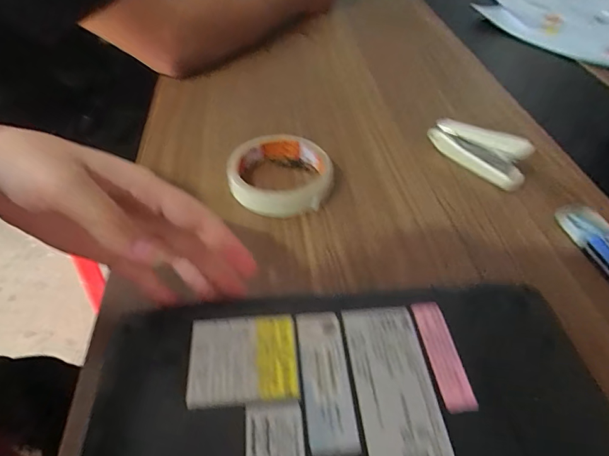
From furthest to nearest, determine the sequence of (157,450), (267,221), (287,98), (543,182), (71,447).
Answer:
1. (287,98)
2. (543,182)
3. (267,221)
4. (71,447)
5. (157,450)

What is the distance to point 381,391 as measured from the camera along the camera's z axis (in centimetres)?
20.2

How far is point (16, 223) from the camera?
0.722ft

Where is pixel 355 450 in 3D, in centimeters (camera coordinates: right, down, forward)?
(2.3, 10.1, 18.3)

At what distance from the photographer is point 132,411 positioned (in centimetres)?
19.7

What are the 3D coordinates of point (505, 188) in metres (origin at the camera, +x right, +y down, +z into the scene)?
(0.182, -0.036, 0.366)

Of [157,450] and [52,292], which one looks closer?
[157,450]

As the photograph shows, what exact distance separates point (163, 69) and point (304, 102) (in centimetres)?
17.4

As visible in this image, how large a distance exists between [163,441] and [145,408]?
0.069 ft

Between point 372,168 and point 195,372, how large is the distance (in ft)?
0.847

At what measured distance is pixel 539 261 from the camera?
31.0 cm

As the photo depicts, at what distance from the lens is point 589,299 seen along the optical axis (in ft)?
0.933

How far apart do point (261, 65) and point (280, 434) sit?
0.443 m

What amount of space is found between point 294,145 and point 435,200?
13.8 centimetres

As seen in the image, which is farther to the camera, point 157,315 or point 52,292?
point 52,292

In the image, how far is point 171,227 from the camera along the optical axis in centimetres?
23.0

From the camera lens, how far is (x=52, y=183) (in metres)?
0.184

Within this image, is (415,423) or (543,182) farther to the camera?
(543,182)

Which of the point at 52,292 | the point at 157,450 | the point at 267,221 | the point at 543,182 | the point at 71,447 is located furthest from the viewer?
the point at 52,292

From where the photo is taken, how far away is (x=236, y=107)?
513 mm

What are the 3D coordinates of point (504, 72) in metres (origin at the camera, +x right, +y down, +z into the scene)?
(0.325, -0.253, 0.655)

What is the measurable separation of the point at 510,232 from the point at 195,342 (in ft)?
0.861

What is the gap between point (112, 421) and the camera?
19.6 cm
